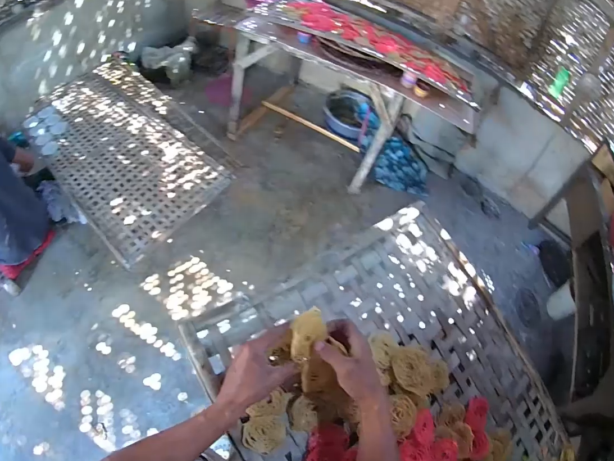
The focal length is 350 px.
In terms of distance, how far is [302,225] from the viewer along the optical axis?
5.541ft

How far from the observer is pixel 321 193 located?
5.886 ft

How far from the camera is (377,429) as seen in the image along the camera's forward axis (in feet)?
1.360

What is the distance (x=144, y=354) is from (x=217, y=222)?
2.322ft

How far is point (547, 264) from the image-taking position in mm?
1770

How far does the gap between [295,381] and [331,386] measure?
0.057 m

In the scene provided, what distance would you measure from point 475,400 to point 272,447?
38.8cm

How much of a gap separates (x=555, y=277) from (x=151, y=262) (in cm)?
225.1

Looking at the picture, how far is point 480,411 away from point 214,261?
4.067ft

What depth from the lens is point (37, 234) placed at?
1042mm

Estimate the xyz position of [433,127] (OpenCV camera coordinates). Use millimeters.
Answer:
(828, -628, 2027)

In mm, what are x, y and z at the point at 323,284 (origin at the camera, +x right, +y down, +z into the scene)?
(31, 96, 613)

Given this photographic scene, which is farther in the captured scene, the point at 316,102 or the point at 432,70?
the point at 316,102

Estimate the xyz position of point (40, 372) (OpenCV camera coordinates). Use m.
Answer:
(-1.012, 0.595, 0.975)

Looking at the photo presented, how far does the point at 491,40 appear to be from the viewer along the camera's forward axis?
1.526 m

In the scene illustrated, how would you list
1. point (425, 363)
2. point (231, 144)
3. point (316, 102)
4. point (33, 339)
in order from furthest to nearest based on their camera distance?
point (316, 102) → point (231, 144) → point (33, 339) → point (425, 363)

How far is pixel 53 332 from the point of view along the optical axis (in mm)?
1101

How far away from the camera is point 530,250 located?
6.038ft

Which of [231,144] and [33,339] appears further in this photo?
[231,144]

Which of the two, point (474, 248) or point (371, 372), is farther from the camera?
point (474, 248)

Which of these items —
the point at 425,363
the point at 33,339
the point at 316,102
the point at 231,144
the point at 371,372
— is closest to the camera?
the point at 371,372

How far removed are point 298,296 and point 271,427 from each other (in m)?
0.226

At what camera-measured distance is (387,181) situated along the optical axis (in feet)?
6.371
